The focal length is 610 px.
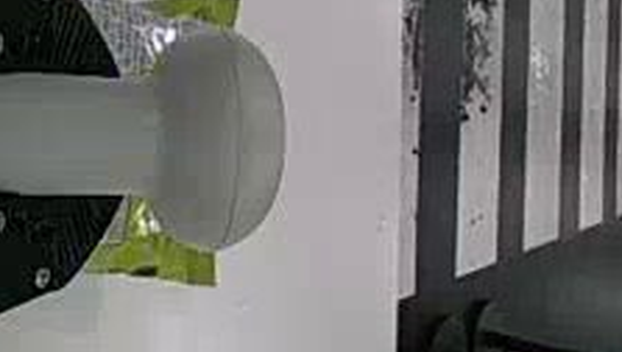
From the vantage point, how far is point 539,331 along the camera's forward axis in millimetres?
3275

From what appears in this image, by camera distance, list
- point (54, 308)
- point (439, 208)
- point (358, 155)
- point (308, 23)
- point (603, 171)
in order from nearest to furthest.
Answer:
point (54, 308), point (308, 23), point (358, 155), point (439, 208), point (603, 171)

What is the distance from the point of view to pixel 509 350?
2583 millimetres

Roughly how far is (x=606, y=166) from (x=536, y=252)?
4.672ft

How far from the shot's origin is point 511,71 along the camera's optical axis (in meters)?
2.764

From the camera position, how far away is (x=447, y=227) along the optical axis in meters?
2.350

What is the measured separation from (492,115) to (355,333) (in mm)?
2232

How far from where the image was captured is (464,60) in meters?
2.383

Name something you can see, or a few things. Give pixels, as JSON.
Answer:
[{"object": "green bag", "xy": [188, 264]}, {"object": "scanner", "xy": [216, 138]}]

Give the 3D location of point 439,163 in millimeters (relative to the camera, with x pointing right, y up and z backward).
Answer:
(477, 50, -2266)

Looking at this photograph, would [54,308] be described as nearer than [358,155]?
Yes

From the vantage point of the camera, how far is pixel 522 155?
2921 mm

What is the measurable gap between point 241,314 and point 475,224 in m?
2.229

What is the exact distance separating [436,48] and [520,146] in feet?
3.072

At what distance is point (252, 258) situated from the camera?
1.472 feet

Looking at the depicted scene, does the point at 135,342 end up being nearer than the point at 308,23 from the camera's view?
Yes

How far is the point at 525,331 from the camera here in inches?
121.94

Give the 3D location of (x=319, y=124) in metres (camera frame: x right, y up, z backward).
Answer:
(0.007, 0.043, -0.498)
